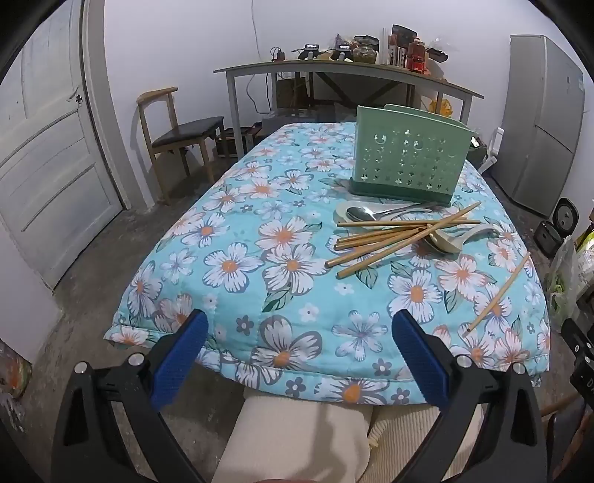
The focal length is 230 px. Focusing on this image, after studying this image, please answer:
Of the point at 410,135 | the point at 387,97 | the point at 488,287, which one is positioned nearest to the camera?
the point at 488,287

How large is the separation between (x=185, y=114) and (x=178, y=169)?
414mm

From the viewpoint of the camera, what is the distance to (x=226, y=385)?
1.910ft

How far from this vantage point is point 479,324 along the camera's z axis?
0.581ft

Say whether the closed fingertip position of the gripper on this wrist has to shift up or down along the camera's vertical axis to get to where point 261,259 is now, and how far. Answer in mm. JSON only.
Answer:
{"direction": "up", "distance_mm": 25}

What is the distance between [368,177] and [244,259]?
224mm

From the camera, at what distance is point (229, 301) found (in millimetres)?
215

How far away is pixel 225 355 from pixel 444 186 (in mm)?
397

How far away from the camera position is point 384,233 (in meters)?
0.275

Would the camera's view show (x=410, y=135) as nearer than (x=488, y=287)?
No

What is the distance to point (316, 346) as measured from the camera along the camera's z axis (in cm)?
18.6

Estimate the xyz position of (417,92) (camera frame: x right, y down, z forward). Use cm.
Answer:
(101.6, -133.3, 138.9)

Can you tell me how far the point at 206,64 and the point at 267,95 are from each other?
0.729m

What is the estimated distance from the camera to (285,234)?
0.918 feet

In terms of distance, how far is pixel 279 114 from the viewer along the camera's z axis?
1.155 metres

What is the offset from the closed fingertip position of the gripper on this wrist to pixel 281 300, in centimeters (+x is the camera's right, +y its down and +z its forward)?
(-1.4, 1.2, 8.1)

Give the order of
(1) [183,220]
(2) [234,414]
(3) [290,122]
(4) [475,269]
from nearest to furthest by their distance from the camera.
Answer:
(4) [475,269]
(1) [183,220]
(2) [234,414]
(3) [290,122]

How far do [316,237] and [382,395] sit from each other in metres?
0.189

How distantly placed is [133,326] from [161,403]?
0.255 m

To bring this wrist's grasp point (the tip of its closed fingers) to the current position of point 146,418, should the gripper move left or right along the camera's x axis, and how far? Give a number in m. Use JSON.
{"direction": "left", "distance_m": 0.039}

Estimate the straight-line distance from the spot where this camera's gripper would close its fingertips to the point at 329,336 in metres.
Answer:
0.076

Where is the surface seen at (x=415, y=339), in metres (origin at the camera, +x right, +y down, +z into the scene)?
(0.047, 0.035, 0.077)

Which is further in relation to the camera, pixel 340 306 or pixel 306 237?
pixel 306 237

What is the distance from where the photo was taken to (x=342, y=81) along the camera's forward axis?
1461mm

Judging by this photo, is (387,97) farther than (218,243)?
Yes

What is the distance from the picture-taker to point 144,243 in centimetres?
103.0

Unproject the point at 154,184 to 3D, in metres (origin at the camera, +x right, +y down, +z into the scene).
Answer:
(-0.942, -0.436, 1.251)
